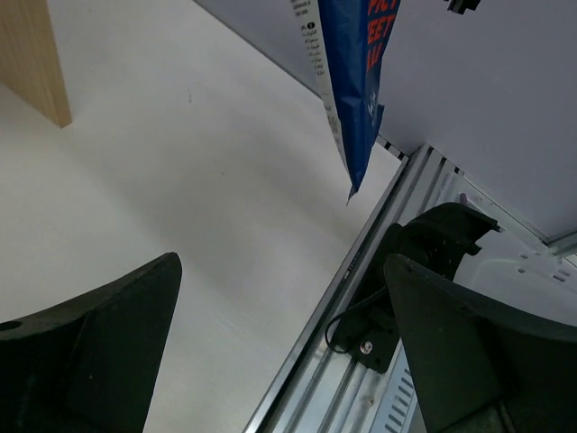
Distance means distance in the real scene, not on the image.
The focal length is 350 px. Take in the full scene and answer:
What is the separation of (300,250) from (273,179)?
10.4 centimetres

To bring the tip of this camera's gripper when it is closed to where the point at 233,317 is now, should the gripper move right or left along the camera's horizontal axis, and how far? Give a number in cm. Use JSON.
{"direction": "left", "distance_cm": 5.7}

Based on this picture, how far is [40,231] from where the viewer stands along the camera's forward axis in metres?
0.334

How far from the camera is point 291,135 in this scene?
519 millimetres

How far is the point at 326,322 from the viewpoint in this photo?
0.394 meters

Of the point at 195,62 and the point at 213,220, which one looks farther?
the point at 195,62

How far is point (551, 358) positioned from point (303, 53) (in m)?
0.626

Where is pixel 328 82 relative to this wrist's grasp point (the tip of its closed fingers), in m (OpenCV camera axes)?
(0.020, -0.083, 0.013)

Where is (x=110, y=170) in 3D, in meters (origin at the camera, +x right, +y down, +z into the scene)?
(-0.200, -0.055, 0.390)

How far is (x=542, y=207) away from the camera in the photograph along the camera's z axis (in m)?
0.596

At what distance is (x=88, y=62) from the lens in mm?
449

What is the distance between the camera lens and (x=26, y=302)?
0.303 meters

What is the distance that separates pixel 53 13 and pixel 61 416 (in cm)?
57.3

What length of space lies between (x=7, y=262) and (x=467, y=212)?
1.422ft

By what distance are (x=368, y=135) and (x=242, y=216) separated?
25.8 cm

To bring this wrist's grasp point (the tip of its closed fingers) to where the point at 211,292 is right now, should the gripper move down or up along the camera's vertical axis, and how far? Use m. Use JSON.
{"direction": "down", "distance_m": 0.057}

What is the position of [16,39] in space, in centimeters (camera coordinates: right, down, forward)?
(-25.1, -16.6, 32.0)

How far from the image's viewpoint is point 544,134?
0.522m

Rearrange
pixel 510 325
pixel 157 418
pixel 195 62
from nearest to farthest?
1. pixel 510 325
2. pixel 157 418
3. pixel 195 62

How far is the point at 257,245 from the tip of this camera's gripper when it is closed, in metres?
0.265

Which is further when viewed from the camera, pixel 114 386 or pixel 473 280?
pixel 473 280

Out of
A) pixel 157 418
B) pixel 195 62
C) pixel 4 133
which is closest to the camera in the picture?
pixel 157 418

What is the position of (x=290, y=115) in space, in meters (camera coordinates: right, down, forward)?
(0.001, -0.159, 0.538)

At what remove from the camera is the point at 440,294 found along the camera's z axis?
100 mm

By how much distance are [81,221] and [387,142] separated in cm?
49.1

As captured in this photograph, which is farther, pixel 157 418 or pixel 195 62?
pixel 195 62

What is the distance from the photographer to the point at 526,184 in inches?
23.00
